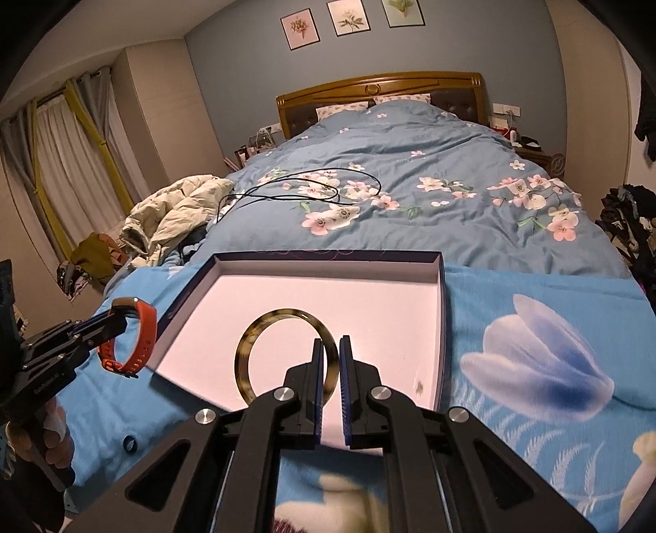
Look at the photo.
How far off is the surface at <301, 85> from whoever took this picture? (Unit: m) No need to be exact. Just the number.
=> 1.77
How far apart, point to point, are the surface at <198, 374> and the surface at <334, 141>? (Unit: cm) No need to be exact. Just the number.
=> 112
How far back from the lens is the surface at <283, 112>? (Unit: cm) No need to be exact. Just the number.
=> 195
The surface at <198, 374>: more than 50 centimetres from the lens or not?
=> No
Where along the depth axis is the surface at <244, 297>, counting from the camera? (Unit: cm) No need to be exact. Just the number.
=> 30
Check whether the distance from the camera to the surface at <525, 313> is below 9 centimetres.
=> No
